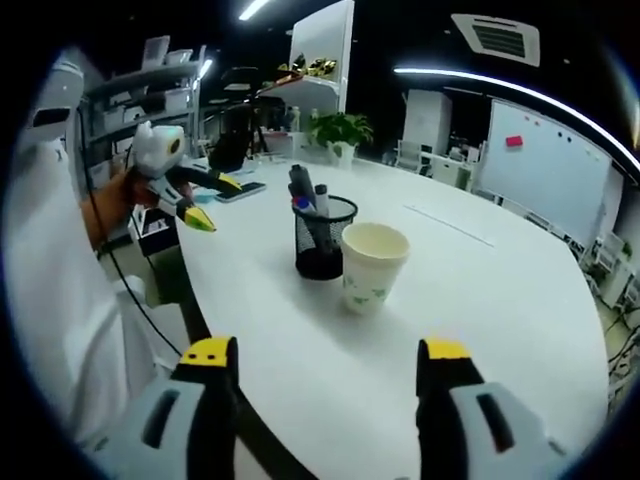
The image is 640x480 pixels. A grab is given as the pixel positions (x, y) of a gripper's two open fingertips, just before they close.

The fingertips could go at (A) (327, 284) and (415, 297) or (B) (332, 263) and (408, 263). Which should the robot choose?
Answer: B

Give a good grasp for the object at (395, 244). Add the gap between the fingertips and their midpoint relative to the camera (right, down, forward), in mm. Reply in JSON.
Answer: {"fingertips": [[333, 252], [411, 268]], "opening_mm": 90, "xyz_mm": [48, 22, 229]}

